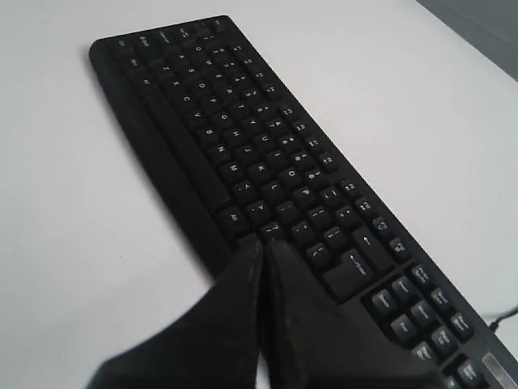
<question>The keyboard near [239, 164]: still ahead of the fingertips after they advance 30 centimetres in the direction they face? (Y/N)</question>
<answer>N</answer>
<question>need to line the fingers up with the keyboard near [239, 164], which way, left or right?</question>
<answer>left</answer>
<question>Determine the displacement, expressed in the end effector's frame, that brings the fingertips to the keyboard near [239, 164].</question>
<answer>left by 1.4 centimetres, then down by 2.4 centimetres, then forward by 19.3 centimetres</answer>
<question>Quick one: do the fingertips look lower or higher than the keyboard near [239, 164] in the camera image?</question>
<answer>lower</answer>
